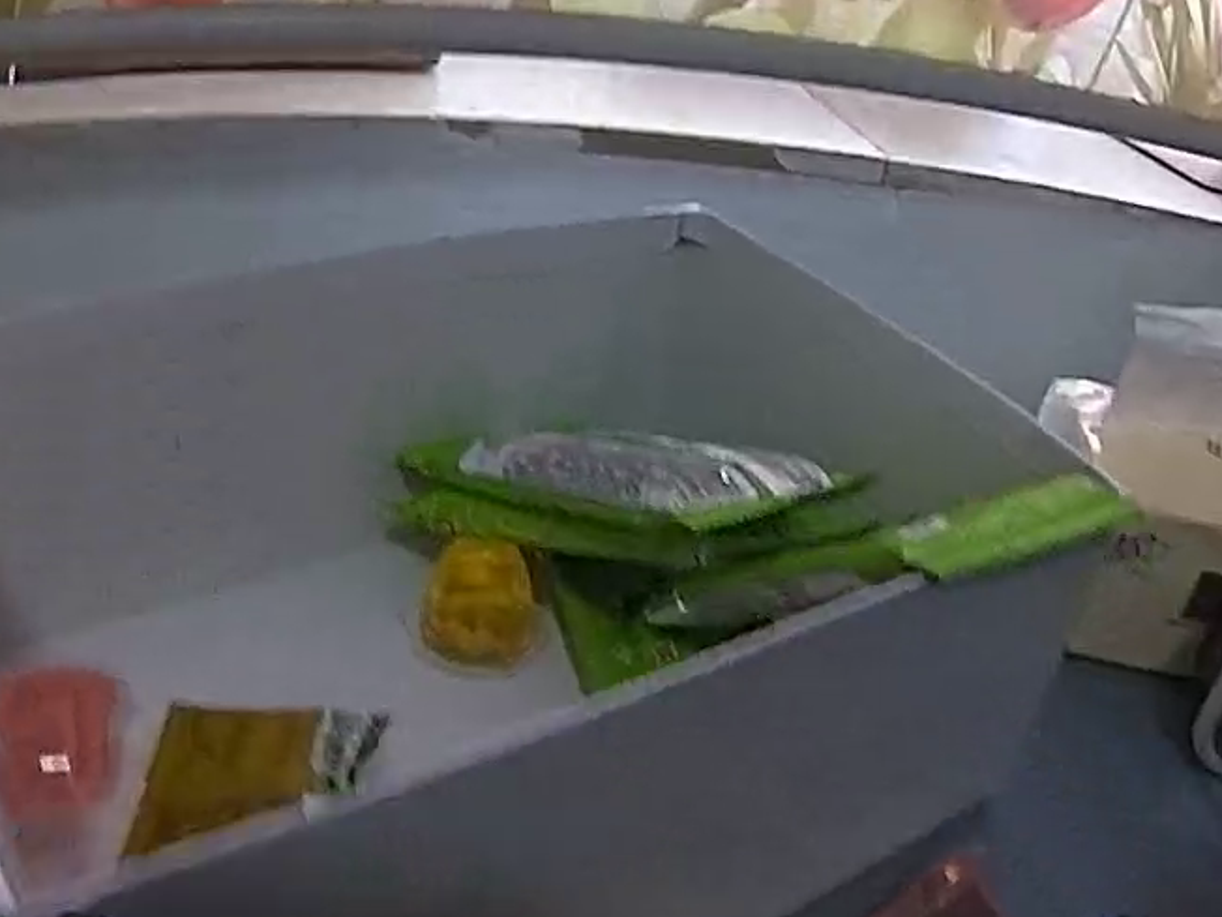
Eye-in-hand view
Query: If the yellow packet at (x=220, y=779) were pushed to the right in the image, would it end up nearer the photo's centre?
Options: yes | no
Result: yes
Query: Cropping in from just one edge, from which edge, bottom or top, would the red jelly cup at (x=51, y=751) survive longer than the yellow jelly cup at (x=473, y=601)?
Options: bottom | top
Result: top
